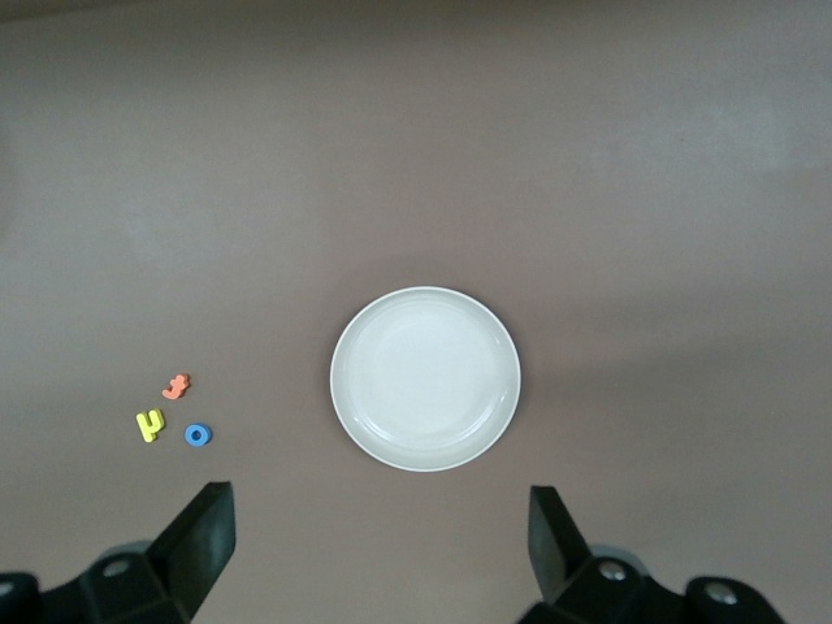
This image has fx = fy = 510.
camera to the plate near <425, 363> distance pls
[m]
0.540

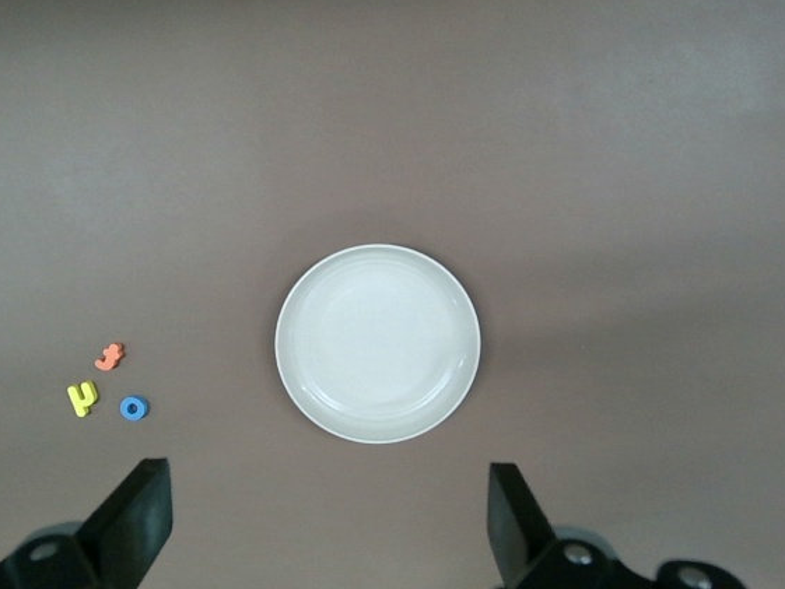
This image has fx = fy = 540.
camera to the plate near <377, 328> distance pls
[m]
0.539

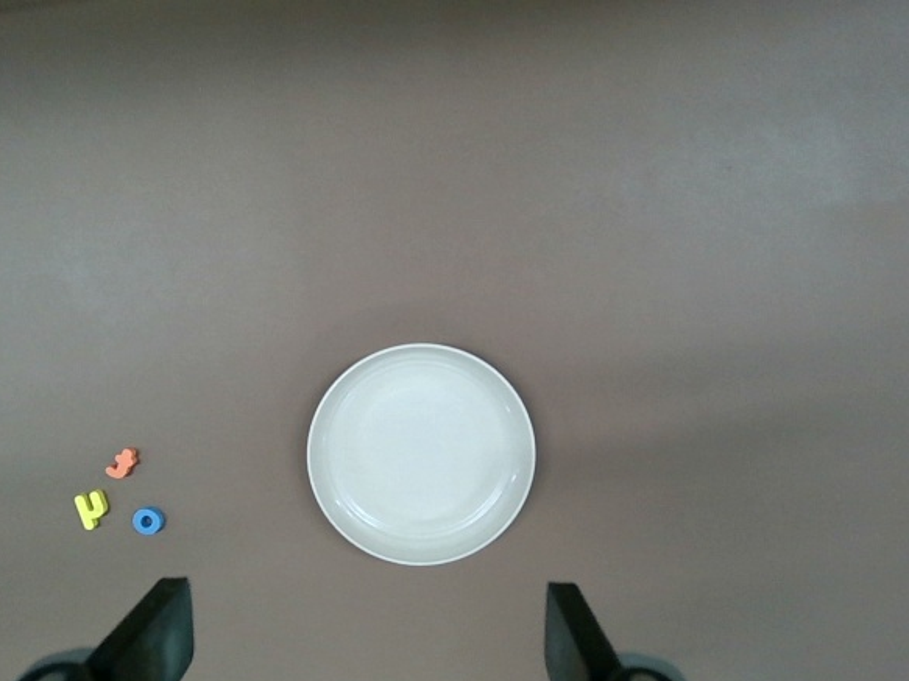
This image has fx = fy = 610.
camera to the plate near <421, 435> distance pls
[m]
0.540

